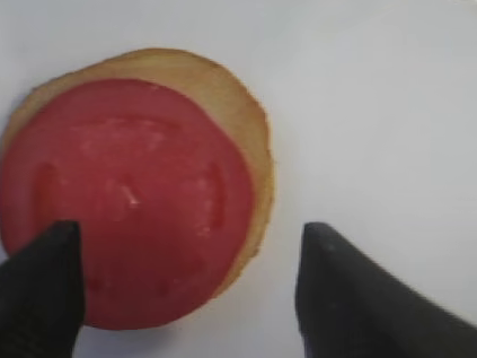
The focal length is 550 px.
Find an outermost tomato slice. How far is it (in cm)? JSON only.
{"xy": [122, 156], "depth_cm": 17.2}
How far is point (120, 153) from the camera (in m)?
0.172
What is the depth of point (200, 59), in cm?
18.5
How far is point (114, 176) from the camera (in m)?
0.172
